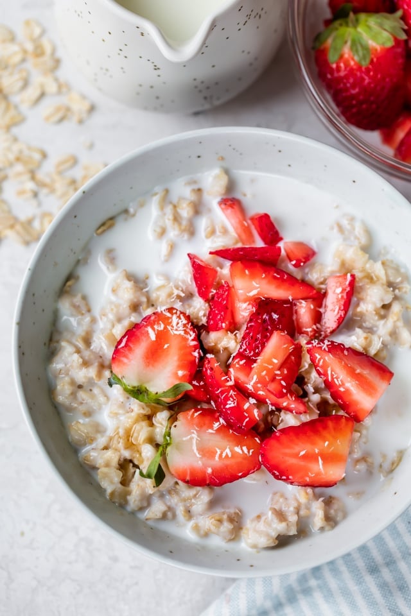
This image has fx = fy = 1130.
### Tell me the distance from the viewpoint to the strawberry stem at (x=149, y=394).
~41.4 centimetres.

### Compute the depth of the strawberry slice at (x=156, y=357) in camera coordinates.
~41.7 centimetres.

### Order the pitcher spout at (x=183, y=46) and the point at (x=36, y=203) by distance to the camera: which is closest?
The pitcher spout at (x=183, y=46).

